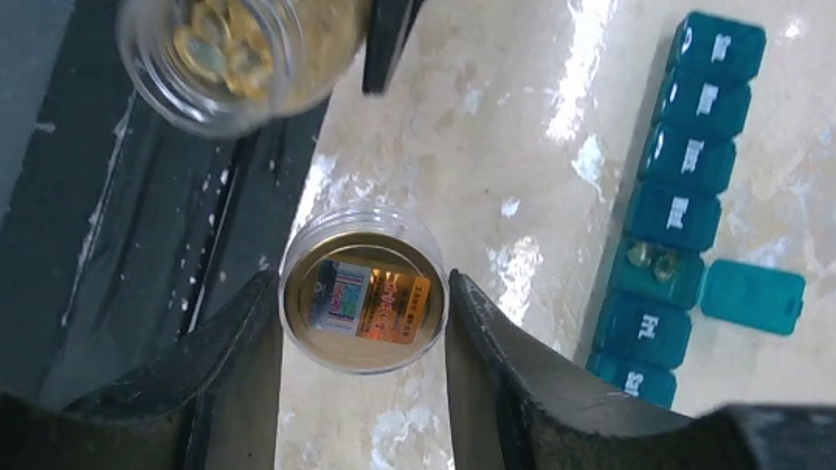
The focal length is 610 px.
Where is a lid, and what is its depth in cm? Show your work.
Location: (754, 297)
Endpoints: (746, 324), (758, 266)
Apparent size = √((758 − 746)² + (324 − 266)²) = 59 px
True size ≈ 2.7 cm
Depth = focal length × true size / apparent size = 610 × 2.7 / 59 = 27.9 cm
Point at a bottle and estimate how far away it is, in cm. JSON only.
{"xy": [241, 30], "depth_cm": 11.7}
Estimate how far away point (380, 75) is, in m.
0.169
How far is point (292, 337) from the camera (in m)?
0.143
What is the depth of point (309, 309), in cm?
13.9
